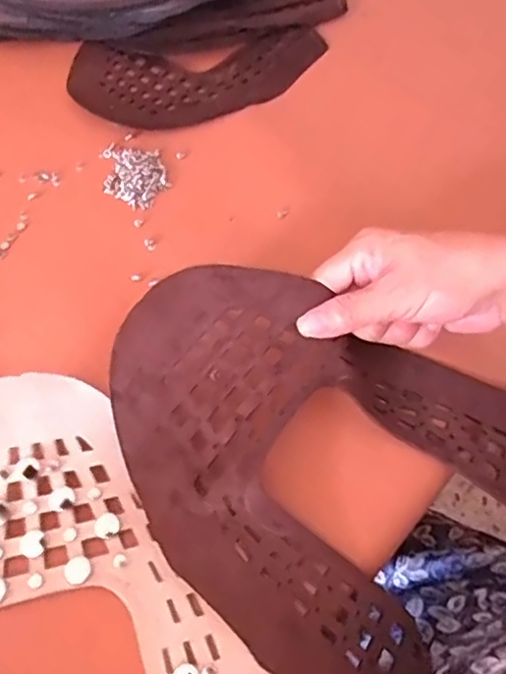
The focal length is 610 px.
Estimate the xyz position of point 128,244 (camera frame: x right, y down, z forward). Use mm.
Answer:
(-86, -64, 414)

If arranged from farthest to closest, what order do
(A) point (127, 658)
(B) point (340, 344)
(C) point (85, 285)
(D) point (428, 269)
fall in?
1. (C) point (85, 285)
2. (B) point (340, 344)
3. (D) point (428, 269)
4. (A) point (127, 658)

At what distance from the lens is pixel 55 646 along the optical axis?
286mm

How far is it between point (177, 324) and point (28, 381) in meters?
0.08

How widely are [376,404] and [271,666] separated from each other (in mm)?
144

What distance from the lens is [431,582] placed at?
1.518 feet

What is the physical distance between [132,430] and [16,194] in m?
0.21

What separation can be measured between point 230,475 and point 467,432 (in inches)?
5.80

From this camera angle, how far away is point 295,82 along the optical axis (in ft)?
1.67

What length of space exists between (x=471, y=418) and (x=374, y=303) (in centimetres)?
10.2

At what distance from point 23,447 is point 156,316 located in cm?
9.5

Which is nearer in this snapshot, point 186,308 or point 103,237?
point 186,308

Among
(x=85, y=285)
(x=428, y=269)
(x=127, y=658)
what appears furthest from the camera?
(x=85, y=285)

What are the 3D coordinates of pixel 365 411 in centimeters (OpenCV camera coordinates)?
(6.2, 4.0, 35.5)

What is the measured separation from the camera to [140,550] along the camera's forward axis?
0.31 m

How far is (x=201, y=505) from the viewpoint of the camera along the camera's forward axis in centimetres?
31.3

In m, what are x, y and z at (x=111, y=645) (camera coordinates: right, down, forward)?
(-0.064, 0.136, 0.290)

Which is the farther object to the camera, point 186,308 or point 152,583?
point 186,308

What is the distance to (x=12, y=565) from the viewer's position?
297 mm

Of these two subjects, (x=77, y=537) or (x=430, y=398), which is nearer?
(x=77, y=537)

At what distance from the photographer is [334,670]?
30.7 cm

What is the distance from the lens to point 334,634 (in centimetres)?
31.1

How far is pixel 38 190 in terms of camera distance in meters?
0.43
